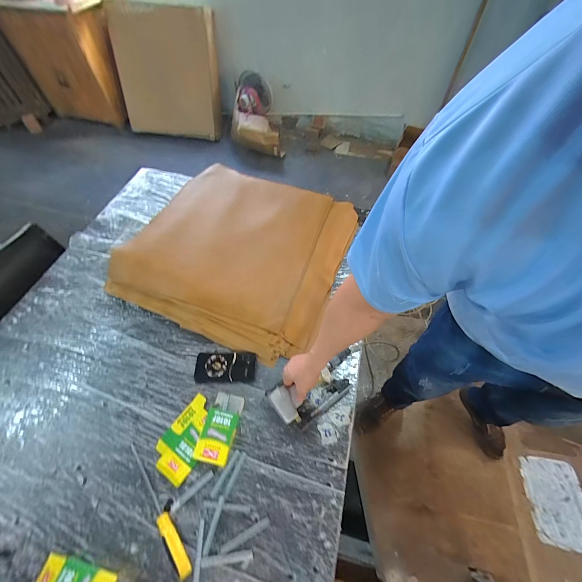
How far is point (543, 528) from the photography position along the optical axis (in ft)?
1.20

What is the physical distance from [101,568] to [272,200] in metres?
1.07

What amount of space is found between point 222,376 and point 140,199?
83.9cm

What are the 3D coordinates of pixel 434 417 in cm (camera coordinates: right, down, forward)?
(59.7, 52.6, 115.1)

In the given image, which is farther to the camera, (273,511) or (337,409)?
(337,409)

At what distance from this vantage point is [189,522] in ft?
1.92

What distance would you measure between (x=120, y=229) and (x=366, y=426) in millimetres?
1219

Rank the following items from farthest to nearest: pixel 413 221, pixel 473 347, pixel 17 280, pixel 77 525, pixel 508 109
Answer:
pixel 17 280, pixel 77 525, pixel 473 347, pixel 413 221, pixel 508 109

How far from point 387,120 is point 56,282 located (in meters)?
2.60

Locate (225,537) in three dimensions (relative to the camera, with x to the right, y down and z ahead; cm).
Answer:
(-13.5, 50.8, 57.1)

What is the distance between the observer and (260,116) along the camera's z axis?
2287mm

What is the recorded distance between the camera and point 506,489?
1.03 meters

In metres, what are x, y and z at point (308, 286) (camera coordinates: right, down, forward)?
(0.054, -0.015, 0.865)

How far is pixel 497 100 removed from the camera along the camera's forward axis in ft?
0.55

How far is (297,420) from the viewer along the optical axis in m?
0.67

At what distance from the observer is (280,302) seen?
2.675 feet

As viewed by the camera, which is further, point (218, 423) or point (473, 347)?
point (218, 423)

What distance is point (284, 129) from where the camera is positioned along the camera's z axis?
8.392 feet

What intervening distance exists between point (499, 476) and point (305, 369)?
1.01m

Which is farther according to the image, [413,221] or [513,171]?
[413,221]

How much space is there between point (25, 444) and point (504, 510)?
59.41 inches

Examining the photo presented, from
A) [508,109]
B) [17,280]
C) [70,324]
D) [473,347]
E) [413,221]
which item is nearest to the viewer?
[508,109]

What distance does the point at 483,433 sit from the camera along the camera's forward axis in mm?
1088
